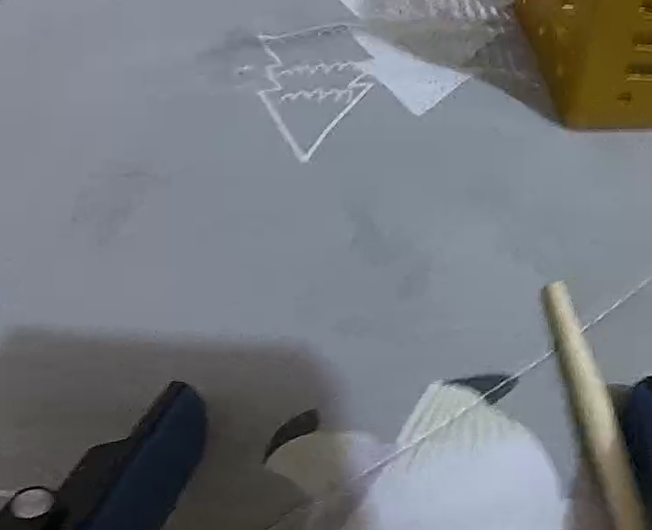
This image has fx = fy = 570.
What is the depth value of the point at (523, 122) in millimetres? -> roughly 155 mm
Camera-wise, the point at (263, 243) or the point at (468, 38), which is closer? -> the point at (263, 243)
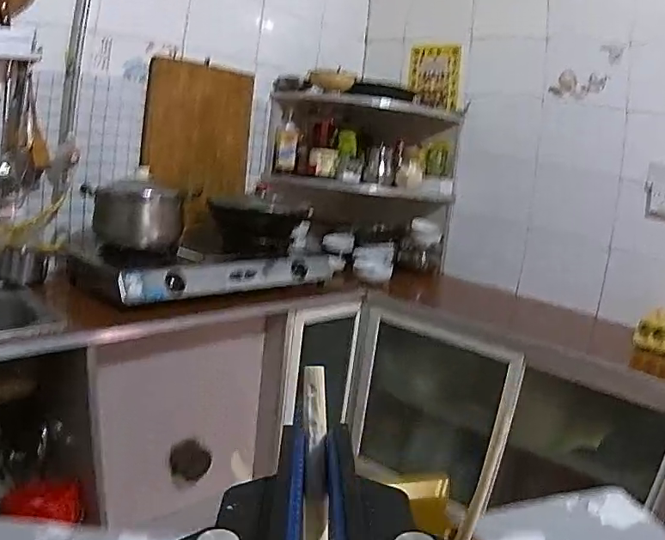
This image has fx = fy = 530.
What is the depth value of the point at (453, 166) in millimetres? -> roughly 2081 mm
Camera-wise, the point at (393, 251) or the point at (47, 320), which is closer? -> the point at (47, 320)
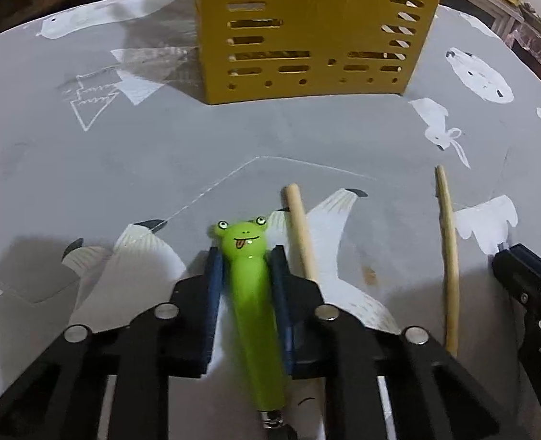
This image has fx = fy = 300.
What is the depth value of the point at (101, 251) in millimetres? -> roughly 120 mm
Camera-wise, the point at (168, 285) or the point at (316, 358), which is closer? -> the point at (316, 358)
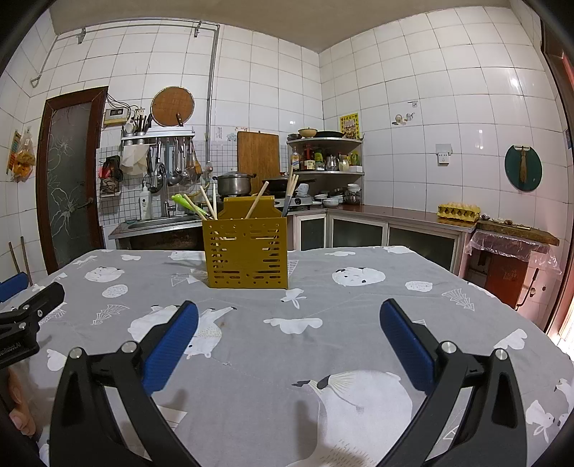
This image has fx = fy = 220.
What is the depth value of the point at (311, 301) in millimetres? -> roughly 349 mm
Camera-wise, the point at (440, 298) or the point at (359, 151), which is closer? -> the point at (440, 298)
